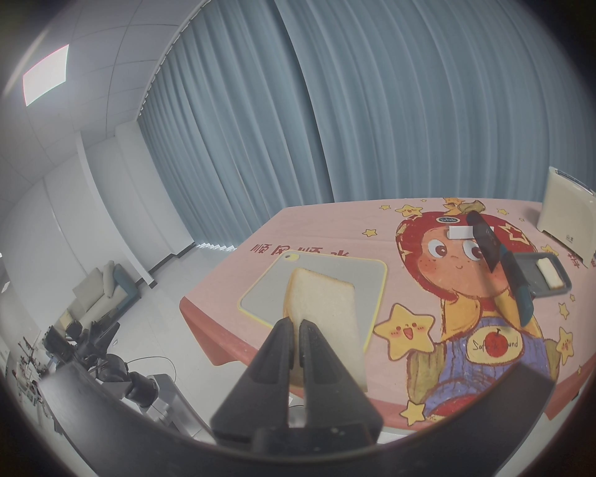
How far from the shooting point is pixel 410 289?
0.220 m

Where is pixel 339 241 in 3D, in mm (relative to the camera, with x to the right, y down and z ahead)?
(103, 6, 396)

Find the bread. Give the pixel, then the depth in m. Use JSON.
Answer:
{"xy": [326, 316], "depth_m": 0.096}

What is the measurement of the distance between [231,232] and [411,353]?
7.330 feet

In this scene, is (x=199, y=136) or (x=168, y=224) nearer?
(x=199, y=136)

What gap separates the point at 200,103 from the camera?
1.131m

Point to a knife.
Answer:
(499, 257)

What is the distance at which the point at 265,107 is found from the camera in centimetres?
94.9

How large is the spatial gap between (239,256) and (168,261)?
11.523 feet

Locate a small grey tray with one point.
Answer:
(533, 261)

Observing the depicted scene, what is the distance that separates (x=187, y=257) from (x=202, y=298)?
3039 millimetres

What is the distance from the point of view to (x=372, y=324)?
196 mm

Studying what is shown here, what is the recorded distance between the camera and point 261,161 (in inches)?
50.21

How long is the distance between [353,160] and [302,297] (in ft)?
3.430

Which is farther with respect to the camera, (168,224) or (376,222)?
(168,224)

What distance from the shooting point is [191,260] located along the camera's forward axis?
253.2cm

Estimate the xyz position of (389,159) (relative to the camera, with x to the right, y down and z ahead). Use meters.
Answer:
(0.542, -0.471, 0.824)

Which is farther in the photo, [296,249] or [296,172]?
[296,172]

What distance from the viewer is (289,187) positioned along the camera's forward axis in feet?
4.200

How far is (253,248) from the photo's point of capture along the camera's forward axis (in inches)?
19.78
